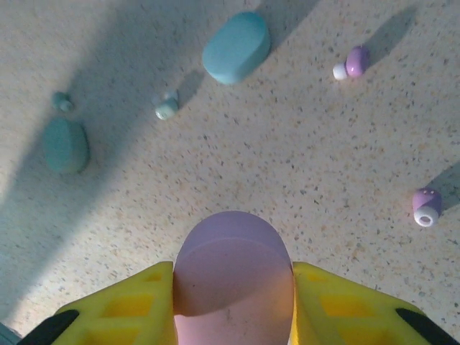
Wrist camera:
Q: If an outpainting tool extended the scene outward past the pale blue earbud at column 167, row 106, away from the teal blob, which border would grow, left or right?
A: right
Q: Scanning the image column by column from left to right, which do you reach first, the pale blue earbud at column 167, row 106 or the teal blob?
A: the teal blob
